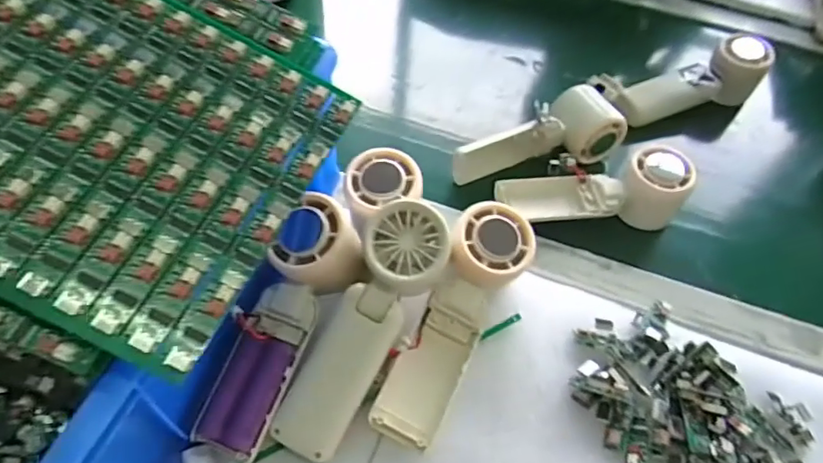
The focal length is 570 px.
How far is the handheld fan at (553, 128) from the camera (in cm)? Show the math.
Edge pixels: (459, 185), (611, 103)
True span ≈ 16.0 cm
Apparent span = √((611 - 459)² + (185 - 103)²) = 173 px
Depth = focal length × true span / apparent span = 570 × 16.0 / 173 = 52.7 cm
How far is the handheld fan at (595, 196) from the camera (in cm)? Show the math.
Edge pixels: (494, 199), (686, 156)
True span ≈ 17.4 cm
Apparent span = √((686 - 494)² + (199 - 156)²) = 197 px
Depth = focal length × true span / apparent span = 570 × 17.4 / 197 = 50.3 cm
